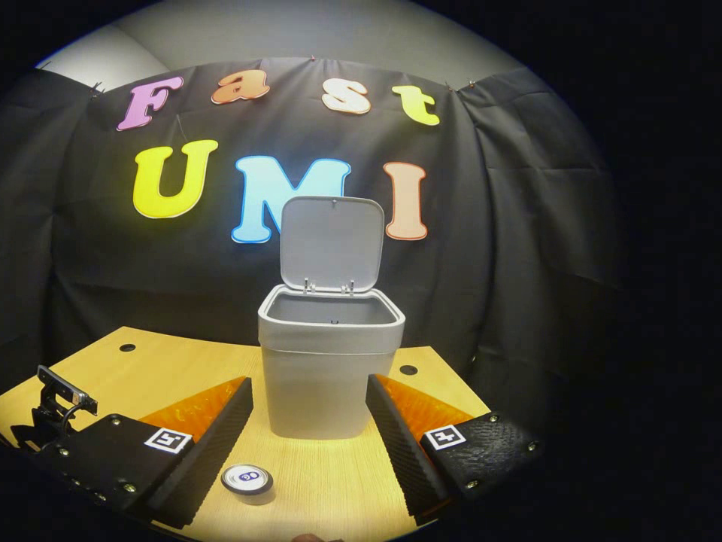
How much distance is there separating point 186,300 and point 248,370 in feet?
1.037

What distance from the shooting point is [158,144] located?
453mm

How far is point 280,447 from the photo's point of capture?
28.9 centimetres

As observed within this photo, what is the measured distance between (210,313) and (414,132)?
100.1 centimetres

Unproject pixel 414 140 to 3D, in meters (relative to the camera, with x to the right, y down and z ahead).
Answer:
(0.225, -0.538, 0.747)

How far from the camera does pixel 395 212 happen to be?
2.463 ft

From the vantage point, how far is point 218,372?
18.16 inches

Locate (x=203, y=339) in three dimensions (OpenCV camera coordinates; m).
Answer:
(-0.486, 0.247, 0.606)

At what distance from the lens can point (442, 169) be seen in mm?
785

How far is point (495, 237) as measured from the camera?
0.807m

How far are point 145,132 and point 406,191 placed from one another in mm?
952

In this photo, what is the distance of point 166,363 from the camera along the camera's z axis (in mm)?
419

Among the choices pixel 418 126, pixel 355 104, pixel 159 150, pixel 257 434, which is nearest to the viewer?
pixel 257 434

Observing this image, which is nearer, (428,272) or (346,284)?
(346,284)

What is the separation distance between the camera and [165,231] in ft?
1.708

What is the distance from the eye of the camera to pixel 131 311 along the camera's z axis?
1.652ft

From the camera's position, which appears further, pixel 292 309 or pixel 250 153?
pixel 250 153

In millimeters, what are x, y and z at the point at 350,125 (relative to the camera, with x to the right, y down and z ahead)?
(-4, -555, 670)

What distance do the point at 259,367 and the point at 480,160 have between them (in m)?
1.147

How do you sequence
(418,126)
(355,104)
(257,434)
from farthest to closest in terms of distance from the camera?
(418,126) → (355,104) → (257,434)

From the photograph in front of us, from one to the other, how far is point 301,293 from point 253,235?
0.304m

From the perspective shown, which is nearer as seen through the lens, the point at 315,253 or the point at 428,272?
the point at 315,253

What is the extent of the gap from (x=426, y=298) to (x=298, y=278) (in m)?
0.531
